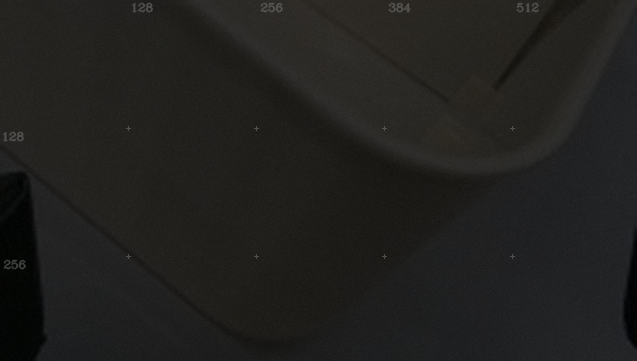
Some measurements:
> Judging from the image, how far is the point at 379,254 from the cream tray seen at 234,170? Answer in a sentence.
Between the point at 379,254 and the cream tray seen at 234,170, the distance is 1.1 inches.
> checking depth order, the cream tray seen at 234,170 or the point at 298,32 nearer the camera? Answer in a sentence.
Comparing how far the cream tray seen at 234,170 and the point at 298,32 are from the camera, the nearer is the cream tray seen at 234,170.
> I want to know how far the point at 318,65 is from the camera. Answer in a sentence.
In camera coordinates, the point at 318,65 has a depth of 8.7 inches.
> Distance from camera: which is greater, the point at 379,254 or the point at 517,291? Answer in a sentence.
From the camera's viewpoint, the farther of the point at 379,254 and the point at 517,291 is the point at 517,291.
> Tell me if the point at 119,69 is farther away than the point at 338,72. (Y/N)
N
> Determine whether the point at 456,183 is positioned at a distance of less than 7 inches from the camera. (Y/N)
Y
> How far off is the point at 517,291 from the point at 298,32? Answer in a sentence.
Taking depth into account, the point at 298,32 and the point at 517,291 are 3.9 inches apart.
